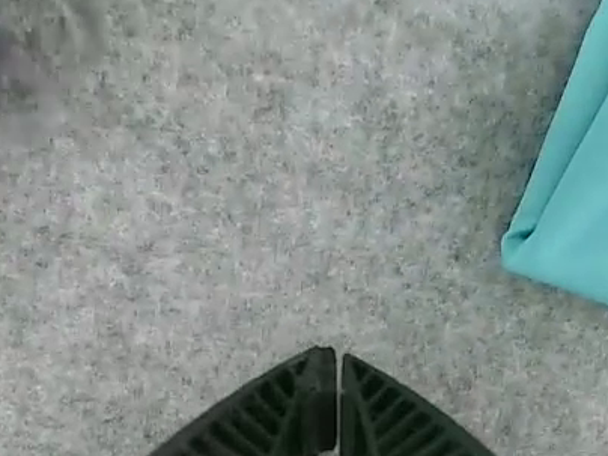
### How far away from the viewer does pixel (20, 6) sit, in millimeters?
approximately 214 mm

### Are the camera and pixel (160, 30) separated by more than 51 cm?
no

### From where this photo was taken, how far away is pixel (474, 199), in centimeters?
approximately 21.7 cm

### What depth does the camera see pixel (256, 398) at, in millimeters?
approximately 116 mm

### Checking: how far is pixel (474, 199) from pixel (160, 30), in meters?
approximately 0.110 m

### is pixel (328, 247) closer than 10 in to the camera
yes

